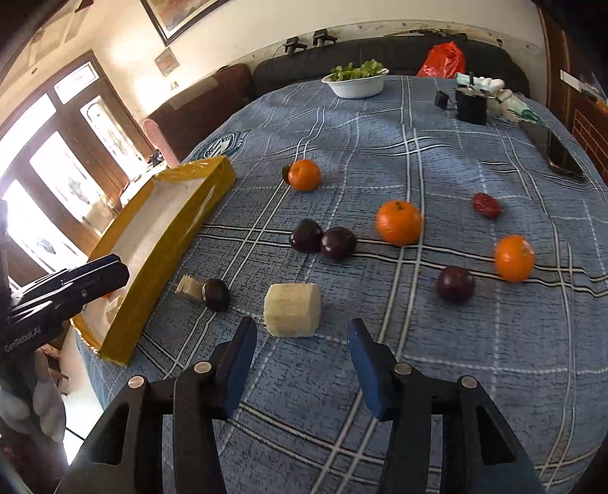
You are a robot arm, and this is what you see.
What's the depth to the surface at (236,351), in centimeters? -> Maybe 9 centimeters.
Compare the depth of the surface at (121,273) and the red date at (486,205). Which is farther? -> I think the red date at (486,205).
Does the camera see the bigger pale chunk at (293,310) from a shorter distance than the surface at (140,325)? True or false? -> True.
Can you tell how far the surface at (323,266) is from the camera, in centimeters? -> It's 19 centimeters away.
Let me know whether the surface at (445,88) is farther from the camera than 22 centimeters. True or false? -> True.
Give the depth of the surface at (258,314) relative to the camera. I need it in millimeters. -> The surface at (258,314) sits about 184 millimeters away.
